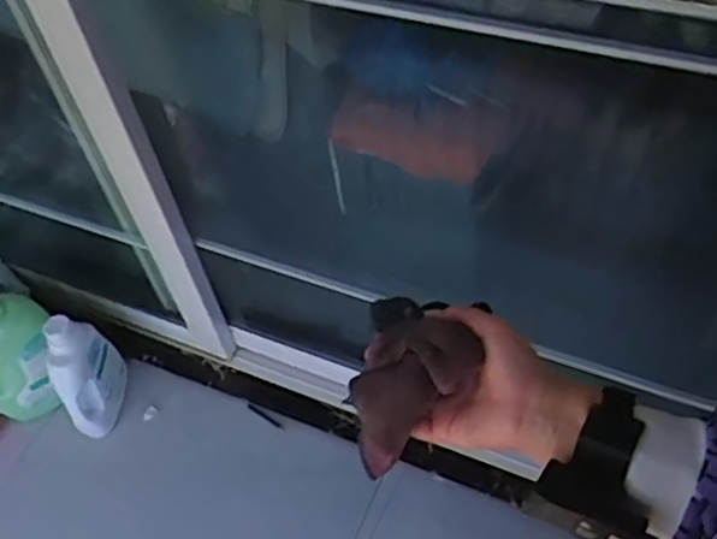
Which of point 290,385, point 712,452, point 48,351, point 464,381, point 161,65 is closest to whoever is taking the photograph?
point 712,452

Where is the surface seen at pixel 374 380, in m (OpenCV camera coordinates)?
(0.012, 0.082, 0.536)

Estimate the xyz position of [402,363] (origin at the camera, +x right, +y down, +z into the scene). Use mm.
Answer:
(33, 70, 542)

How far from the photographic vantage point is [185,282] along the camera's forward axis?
1617 mm

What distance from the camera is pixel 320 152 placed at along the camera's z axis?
5.236ft

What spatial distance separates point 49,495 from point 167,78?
106.4 centimetres

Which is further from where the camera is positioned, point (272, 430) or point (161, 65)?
point (272, 430)

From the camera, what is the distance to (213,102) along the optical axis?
148.9 cm

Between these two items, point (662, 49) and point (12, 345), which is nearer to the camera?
point (662, 49)

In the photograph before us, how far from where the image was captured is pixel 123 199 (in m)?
1.43

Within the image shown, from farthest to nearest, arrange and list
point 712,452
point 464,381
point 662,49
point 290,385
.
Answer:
1. point 290,385
2. point 662,49
3. point 464,381
4. point 712,452

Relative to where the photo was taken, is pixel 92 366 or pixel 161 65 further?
pixel 92 366

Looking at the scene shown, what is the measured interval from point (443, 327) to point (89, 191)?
1527mm

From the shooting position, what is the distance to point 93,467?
1.81 metres

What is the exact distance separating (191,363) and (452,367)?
1.44 m

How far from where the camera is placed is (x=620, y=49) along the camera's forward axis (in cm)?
67.9

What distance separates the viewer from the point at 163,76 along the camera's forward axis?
4.731 feet

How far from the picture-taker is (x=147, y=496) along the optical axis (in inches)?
70.21

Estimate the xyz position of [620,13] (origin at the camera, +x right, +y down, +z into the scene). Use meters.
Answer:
(0.227, -0.222, 0.634)

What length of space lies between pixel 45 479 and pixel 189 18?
1.19 meters

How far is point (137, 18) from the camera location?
4.321ft

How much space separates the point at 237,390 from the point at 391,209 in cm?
58.2

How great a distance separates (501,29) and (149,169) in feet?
2.47
